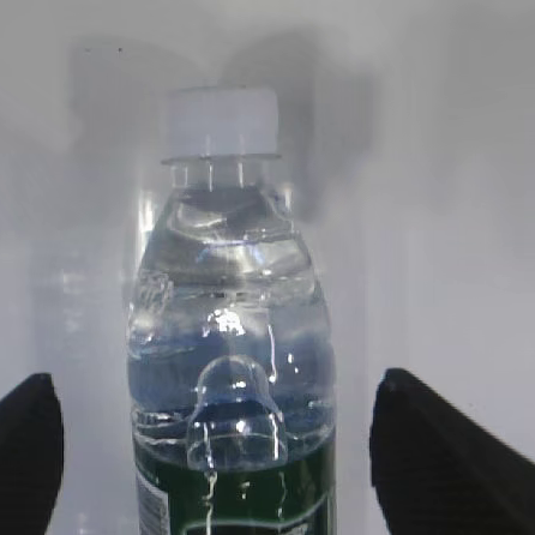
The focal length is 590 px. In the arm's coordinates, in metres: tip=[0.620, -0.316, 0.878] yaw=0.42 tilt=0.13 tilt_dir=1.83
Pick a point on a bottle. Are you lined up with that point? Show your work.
Bottle: pixel (229, 311)
Spot straight below the gripper: (208, 323)
Gap right in the picture ≈ 0.006 m
Gap up in the picture ≈ 0.003 m
Picture right, in the arm's axes = (cos(yaw), sin(yaw)) = (cos(0.42), sin(0.42)) = (0.913, 0.408)
Picture up, in the arm's axes = (-sin(yaw), cos(yaw)) = (-0.408, 0.913)
Move = gap right × picture right + gap up × picture up = 0.006 × (0.913, 0.408) + 0.003 × (-0.408, 0.913) = (0.004, 0.005) m
New position = tip + move = (0.620, -0.316) + (0.004, 0.005) = (0.624, -0.311) m
Distance to move = √(0.004² + 0.005²) = 0.006 m
Lined up (within 0.02 m)? 0.006 < 0.02, so yes
